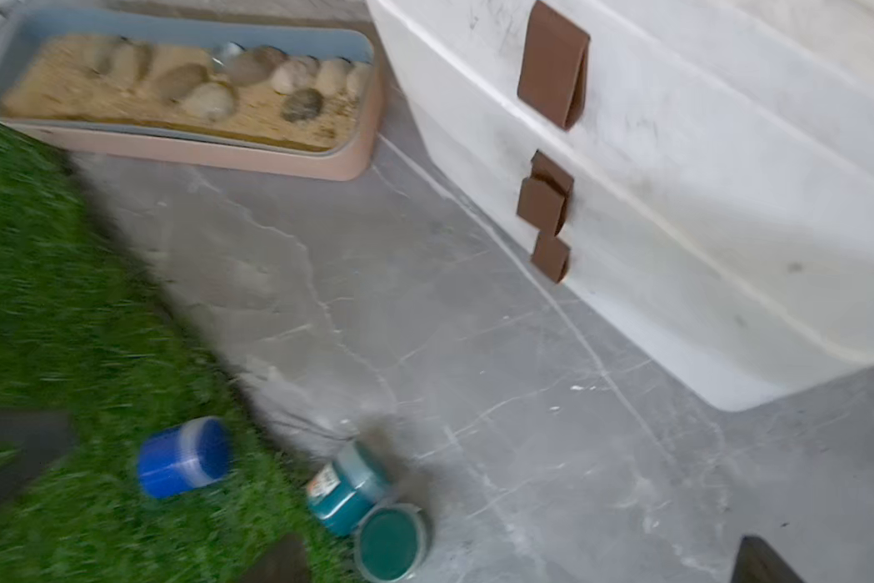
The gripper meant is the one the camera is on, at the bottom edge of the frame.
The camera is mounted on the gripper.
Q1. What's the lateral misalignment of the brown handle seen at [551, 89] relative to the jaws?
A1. 0.5 inches right

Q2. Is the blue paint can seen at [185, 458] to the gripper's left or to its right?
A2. Left

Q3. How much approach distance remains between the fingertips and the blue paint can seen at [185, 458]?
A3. About 6.1 inches

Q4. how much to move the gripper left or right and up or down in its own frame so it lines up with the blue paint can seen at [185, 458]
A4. 6.9 inches left, 5.6 inches down

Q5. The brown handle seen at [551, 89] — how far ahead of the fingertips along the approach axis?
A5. About 4.8 inches

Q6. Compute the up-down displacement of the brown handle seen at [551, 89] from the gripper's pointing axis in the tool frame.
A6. 1.9 inches up

